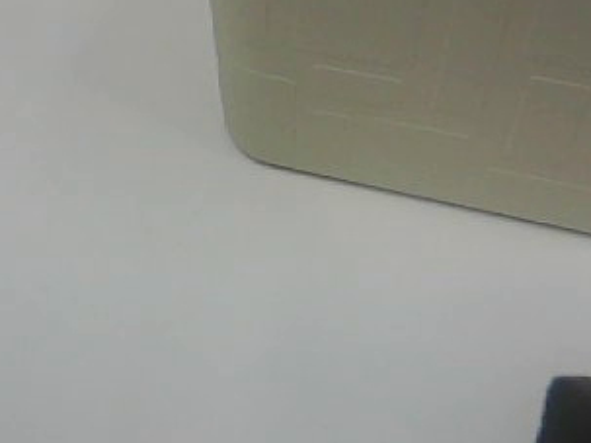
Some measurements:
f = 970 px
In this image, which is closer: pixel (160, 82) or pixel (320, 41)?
Pixel (320, 41).
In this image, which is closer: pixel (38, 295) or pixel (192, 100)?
Pixel (38, 295).
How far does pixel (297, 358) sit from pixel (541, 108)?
Around 138 mm.
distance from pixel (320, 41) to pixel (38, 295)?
Around 164 mm.
